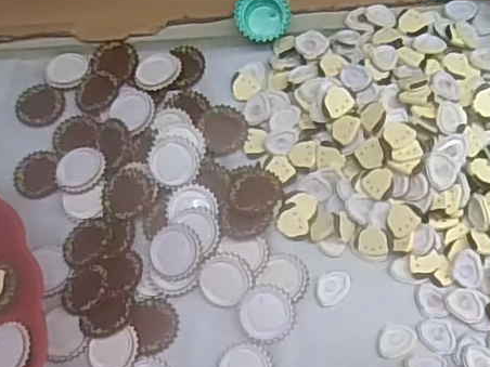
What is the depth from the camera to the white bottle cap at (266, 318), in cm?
31.4
